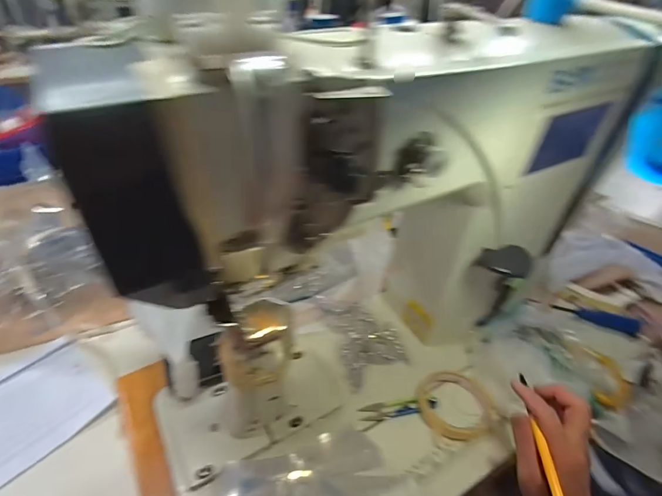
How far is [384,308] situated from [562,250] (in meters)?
0.337

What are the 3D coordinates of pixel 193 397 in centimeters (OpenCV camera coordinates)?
(-17.3, 18.9, 47.7)

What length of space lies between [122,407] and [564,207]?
0.609m

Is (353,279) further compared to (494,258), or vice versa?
(353,279)

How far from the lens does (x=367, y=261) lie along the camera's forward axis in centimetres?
62.2

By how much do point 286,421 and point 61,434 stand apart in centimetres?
28.0

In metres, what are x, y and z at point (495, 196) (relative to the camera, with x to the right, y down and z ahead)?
(0.166, -0.052, 0.380)

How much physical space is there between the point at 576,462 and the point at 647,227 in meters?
0.634

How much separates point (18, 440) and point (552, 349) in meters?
0.685

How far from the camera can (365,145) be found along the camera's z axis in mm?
258

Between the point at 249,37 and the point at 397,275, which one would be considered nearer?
the point at 249,37

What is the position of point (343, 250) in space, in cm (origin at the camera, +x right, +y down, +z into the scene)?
(2.2, 0.4, 64.4)

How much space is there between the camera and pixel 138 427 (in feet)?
1.502

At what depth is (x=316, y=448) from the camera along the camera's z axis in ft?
1.467

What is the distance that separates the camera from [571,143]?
0.364 m

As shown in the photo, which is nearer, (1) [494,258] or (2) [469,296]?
(1) [494,258]

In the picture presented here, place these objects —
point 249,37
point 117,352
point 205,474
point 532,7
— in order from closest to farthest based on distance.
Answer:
point 249,37 < point 532,7 < point 205,474 < point 117,352

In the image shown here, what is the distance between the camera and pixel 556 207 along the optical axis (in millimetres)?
471

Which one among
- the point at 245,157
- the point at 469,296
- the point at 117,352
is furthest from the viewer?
the point at 117,352

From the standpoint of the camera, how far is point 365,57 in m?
0.244

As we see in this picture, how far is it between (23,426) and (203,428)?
9.27 inches

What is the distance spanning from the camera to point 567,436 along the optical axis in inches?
14.15

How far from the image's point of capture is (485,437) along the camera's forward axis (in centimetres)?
45.8
